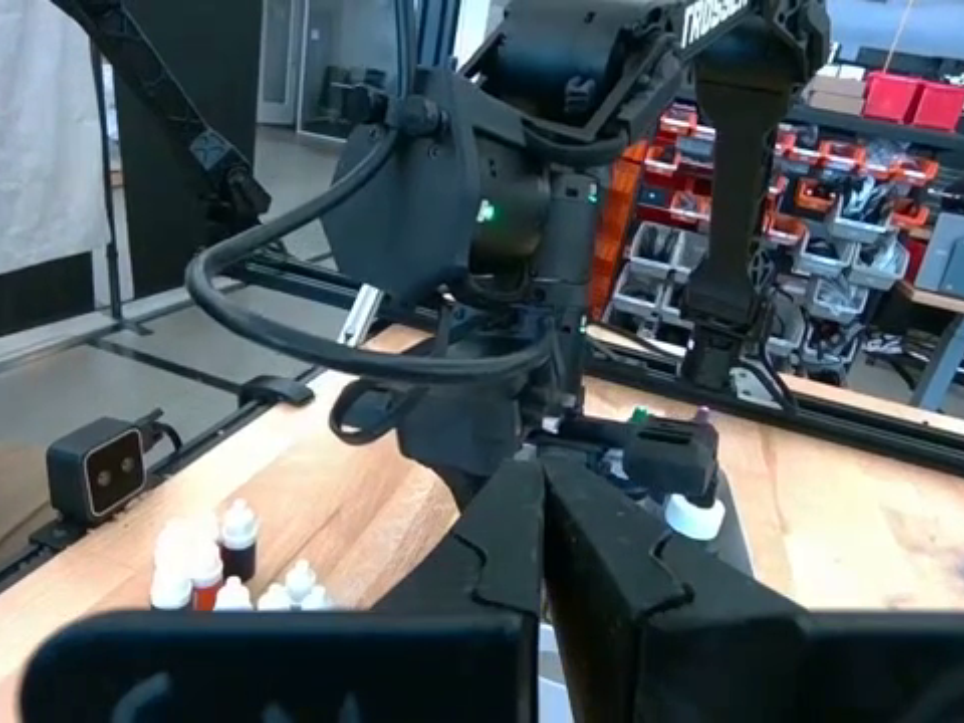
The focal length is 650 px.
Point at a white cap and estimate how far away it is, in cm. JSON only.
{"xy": [697, 521], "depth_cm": 32.7}
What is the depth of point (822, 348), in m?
2.17
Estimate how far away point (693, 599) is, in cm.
5.9
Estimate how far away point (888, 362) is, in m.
2.79
